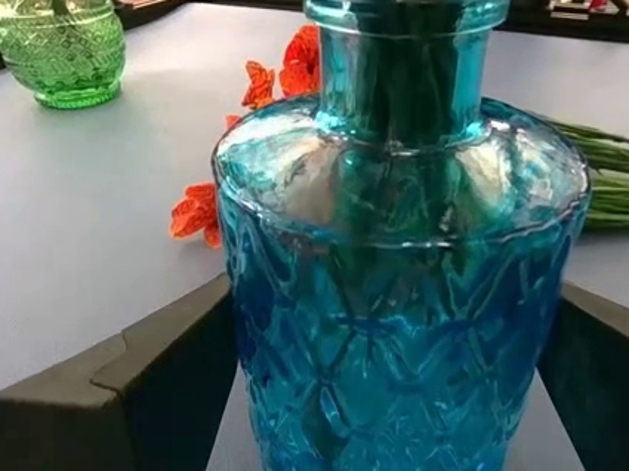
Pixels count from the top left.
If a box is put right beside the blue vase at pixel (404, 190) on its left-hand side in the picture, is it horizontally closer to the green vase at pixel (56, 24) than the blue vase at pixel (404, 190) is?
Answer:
Yes.
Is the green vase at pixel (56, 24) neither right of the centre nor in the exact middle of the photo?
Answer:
Yes.
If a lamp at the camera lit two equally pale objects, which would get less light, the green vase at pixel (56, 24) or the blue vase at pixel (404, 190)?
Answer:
The green vase.
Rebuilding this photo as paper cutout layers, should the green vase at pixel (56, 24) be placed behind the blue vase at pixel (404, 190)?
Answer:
Yes.
